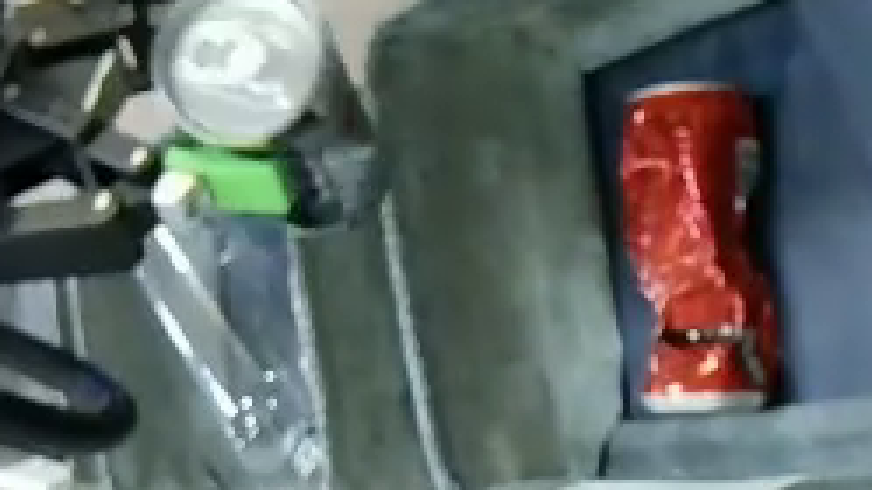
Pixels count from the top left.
[request] How much is the width of the red can at x=695, y=243?
[reply] 5.0 cm.
[request] camera to the dark can at x=246, y=61 distance pls
[reply] 36.5 cm.
[request] Depth reading at the basket?
[reply] 58.3 cm.
[request] Could you tell me how long the red can at x=695, y=243 is in the real world?
[reply] 12.6 cm.
